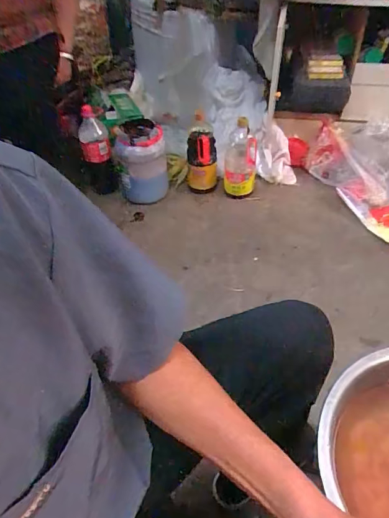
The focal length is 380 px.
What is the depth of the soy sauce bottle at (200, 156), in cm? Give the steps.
Edges: (200, 110), (199, 192)
Physical span ~ 29.3 cm
Span in pixels = sqrt((200 - 199)**2 + (192 - 110)**2) = 82 px
Depth = focal length * physical span / span in pixels = 380 * 29.3 / 82 = 135.8 cm
